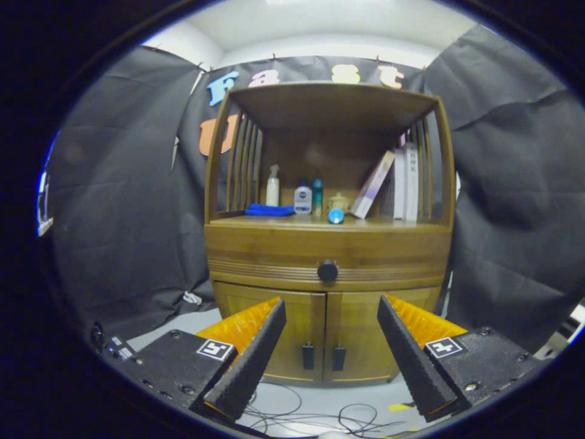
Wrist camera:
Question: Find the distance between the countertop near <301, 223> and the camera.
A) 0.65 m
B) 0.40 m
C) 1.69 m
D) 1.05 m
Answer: B

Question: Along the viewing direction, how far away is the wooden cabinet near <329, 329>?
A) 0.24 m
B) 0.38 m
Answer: B

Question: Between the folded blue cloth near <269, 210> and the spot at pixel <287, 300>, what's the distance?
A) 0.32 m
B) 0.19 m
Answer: A

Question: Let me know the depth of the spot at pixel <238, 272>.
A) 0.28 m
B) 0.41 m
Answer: B

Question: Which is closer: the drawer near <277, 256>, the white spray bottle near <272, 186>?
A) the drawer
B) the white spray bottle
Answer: A

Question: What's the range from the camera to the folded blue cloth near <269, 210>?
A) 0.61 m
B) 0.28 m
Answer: A

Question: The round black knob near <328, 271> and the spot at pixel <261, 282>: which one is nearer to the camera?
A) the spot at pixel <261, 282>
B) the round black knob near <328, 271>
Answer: B

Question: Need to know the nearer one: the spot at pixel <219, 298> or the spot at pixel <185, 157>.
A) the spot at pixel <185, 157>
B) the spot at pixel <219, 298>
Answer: B

